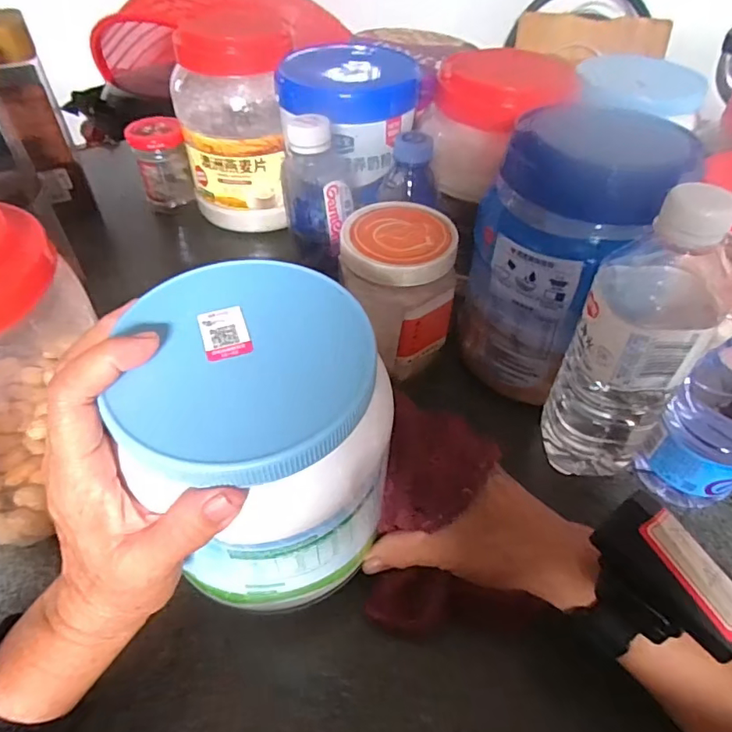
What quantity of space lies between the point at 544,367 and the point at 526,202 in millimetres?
124

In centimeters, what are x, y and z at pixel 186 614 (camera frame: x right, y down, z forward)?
(-11.1, 15.4, 32.1)

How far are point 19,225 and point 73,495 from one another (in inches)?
6.31

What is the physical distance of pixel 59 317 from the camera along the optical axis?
283 millimetres

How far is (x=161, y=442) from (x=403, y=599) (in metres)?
0.186

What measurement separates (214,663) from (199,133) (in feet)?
1.518

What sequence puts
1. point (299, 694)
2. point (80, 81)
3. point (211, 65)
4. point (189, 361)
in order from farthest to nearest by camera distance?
1. point (80, 81)
2. point (211, 65)
3. point (299, 694)
4. point (189, 361)

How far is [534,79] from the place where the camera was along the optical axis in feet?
1.382

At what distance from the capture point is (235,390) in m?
0.223

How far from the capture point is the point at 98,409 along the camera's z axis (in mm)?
211

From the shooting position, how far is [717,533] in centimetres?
35.5

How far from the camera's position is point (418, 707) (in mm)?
287

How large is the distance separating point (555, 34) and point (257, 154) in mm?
831

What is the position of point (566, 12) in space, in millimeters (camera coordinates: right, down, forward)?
(398, -701, 1022)

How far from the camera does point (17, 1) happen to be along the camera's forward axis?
40.10 inches

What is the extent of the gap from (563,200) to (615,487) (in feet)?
0.683

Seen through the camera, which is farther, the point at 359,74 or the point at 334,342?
the point at 359,74

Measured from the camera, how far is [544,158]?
335mm

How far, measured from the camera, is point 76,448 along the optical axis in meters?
0.206

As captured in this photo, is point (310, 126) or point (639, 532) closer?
point (639, 532)

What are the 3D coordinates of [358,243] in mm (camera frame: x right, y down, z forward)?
(-5, -88, 370)

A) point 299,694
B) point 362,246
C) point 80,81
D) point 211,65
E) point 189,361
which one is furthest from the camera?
point 80,81

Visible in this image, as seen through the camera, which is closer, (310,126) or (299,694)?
(299,694)
